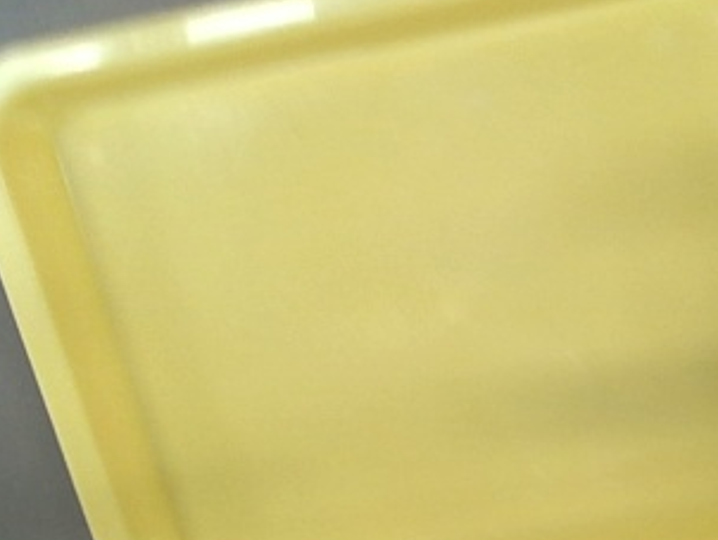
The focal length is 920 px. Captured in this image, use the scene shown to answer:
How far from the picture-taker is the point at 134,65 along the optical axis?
0.38 metres

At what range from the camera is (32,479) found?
429 millimetres

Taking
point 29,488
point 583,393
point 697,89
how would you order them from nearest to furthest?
point 697,89
point 583,393
point 29,488

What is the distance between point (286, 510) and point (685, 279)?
0.667ft

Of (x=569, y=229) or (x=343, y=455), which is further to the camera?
(x=343, y=455)

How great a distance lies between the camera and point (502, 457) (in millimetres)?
396

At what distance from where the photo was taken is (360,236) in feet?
1.27

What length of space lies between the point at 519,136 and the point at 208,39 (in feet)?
0.41

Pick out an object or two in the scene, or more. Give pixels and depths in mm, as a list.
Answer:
- yellow tray (448, 274): 384 mm

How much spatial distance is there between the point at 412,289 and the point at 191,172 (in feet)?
0.33

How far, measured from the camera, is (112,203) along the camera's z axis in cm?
39.9

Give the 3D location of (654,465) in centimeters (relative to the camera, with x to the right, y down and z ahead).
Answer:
(13.0, 8.6, 38.8)

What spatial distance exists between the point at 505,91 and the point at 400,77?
42 millimetres

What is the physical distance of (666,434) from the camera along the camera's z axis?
0.39 m

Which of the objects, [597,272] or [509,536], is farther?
[509,536]

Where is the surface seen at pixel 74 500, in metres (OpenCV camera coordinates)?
(-0.126, 0.105, 0.428)

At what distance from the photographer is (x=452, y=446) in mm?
399

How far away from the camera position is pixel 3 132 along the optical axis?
0.37 metres
